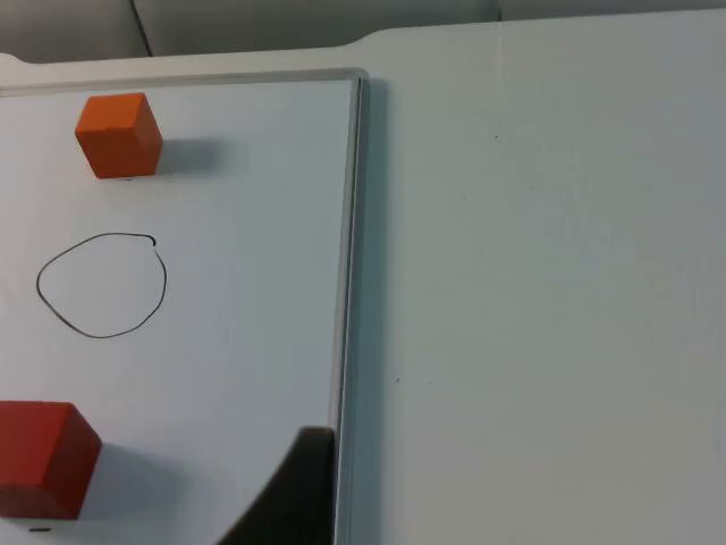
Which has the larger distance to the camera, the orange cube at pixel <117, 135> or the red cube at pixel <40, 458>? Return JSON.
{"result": "orange cube"}
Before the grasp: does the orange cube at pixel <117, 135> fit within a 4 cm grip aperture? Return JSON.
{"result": false}
